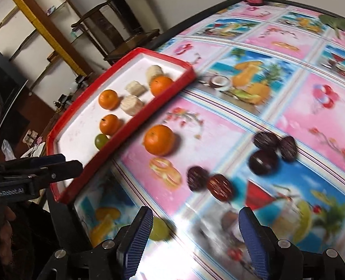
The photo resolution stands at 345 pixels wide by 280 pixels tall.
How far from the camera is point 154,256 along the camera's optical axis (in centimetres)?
15.2

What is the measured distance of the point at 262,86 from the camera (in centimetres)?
21.1

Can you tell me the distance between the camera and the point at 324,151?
0.13 meters

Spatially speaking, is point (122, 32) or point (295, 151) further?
point (122, 32)

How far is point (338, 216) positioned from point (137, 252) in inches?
6.84

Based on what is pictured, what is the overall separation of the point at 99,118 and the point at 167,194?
0.708ft

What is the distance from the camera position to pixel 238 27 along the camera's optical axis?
0.33m

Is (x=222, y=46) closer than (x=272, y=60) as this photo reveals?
No

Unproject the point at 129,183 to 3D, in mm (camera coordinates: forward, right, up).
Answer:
(216, -56, -54)

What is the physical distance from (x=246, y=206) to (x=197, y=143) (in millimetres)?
91

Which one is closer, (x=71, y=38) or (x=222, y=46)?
(x=222, y=46)

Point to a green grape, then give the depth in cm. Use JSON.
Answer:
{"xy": [160, 229], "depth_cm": 15.0}

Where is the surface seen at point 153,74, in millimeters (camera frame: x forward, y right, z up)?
(267, -31, 104)

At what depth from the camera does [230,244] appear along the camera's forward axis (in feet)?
0.43

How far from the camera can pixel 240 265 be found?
0.382 ft

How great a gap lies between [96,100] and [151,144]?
0.807 feet

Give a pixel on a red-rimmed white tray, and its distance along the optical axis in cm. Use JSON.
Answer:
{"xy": [132, 122], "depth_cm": 23.6}

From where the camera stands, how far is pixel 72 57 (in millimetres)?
1565

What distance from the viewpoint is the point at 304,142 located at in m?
0.15
